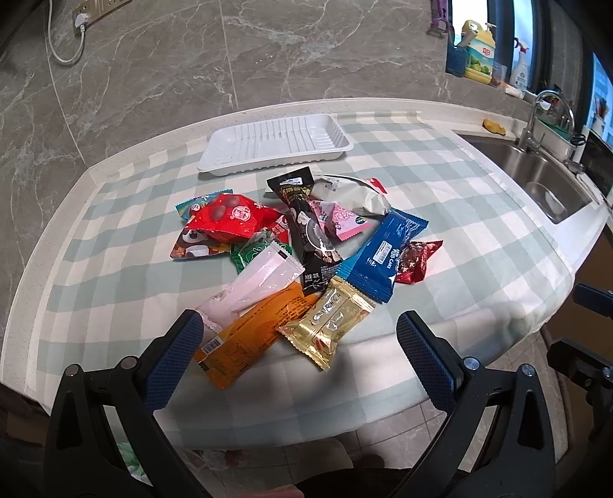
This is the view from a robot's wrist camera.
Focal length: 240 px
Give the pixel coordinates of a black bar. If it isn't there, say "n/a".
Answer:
column 310, row 230
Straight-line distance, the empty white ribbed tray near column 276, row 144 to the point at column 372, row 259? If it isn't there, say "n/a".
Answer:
35.8 cm.
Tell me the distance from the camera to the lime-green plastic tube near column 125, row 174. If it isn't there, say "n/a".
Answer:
n/a
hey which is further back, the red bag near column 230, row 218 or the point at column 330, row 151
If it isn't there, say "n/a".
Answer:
The point at column 330, row 151.
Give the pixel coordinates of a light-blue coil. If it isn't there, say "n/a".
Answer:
n/a
